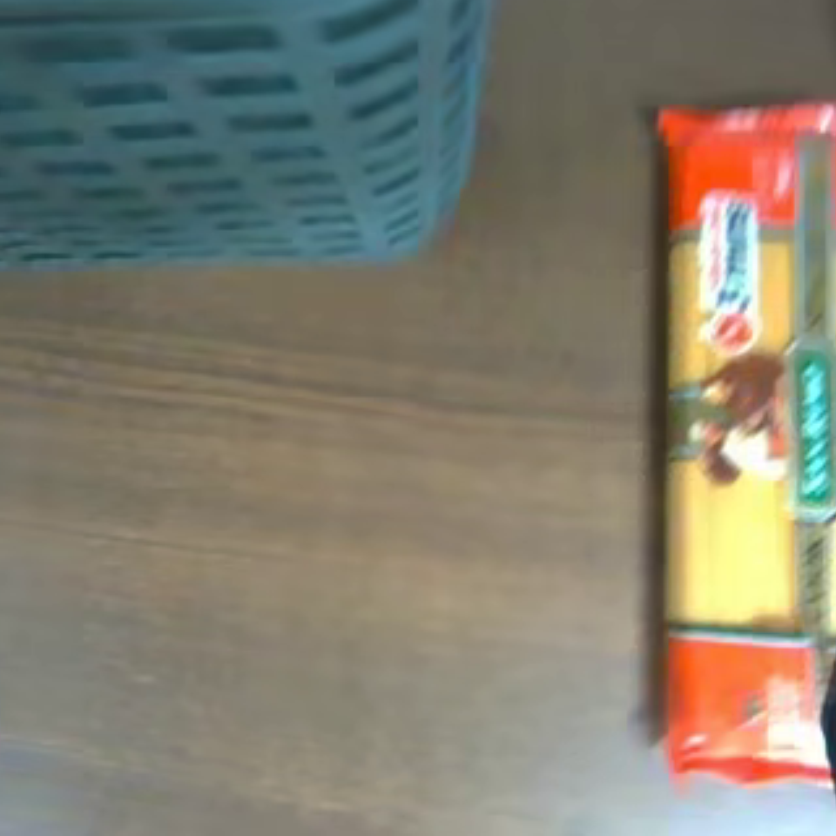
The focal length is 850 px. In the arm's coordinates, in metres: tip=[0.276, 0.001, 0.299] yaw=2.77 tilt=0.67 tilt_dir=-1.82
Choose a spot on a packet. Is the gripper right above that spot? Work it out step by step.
Packet: pixel (764, 160)
Where the gripper would land: (473, 593)
Error right in the picture ≈ 0.140 m
Error up in the picture ≈ 0.200 m
Picture right, in the arm's axes = (cos(yaw), sin(yaw)) = (cos(2.77), sin(2.77)) = (-0.932, 0.363)
Picture up, in the arm's axes = (-sin(yaw), cos(yaw)) = (-0.363, -0.932)
Move = error right * picture right + error up * picture up = 0.140 * (-0.932, 0.363) + 0.200 * (-0.363, -0.932) = (-0.203, -0.136) m
Goal = tip + move = (0.276, 0.001) + (-0.203, -0.136) = (0.073, -0.135) m
Length of the move = sqrt((-0.203)^2 + (-0.136)^2) = 0.244 m
Lined up (within 0.02 m)? 0.244 >= 0.02, so no
